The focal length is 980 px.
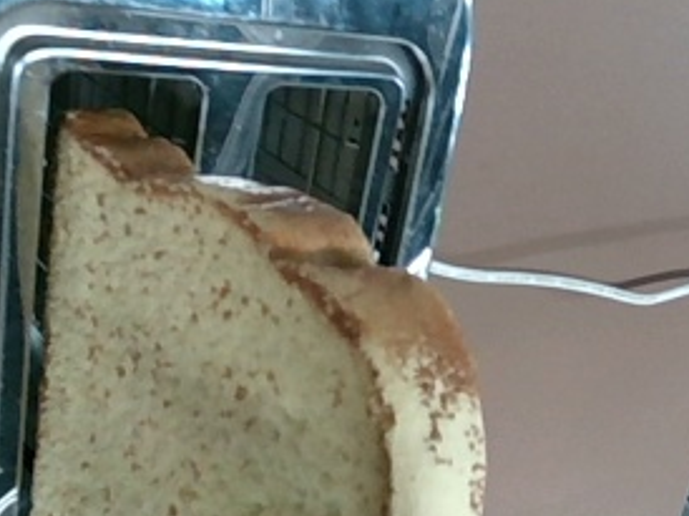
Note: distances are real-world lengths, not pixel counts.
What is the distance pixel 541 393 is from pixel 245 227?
0.507 meters

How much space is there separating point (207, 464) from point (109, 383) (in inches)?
1.50

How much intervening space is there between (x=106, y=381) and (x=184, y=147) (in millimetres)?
64

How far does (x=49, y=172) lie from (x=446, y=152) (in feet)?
0.369

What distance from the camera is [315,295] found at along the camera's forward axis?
0.497ft

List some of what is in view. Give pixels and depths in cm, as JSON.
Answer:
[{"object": "brown bread slice", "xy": [214, 426], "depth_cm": 17.8}]

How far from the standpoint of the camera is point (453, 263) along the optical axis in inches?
21.83

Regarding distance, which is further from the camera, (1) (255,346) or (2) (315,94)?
(2) (315,94)

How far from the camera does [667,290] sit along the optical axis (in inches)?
26.41

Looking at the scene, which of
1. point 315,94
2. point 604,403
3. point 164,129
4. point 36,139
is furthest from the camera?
point 604,403

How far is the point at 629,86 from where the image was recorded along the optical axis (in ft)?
1.879

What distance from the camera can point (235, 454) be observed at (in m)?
0.174

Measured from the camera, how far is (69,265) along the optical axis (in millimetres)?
222

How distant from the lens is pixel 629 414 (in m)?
0.711

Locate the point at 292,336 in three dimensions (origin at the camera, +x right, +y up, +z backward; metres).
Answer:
(-0.008, -0.012, -0.157)

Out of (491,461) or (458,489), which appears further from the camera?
(491,461)

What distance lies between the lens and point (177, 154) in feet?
0.702

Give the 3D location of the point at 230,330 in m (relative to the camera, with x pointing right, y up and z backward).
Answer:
(-0.019, -0.013, -0.172)
